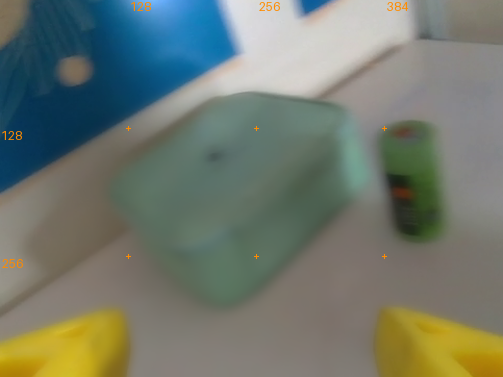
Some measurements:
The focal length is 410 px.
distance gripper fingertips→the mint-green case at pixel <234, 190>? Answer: 31.4cm
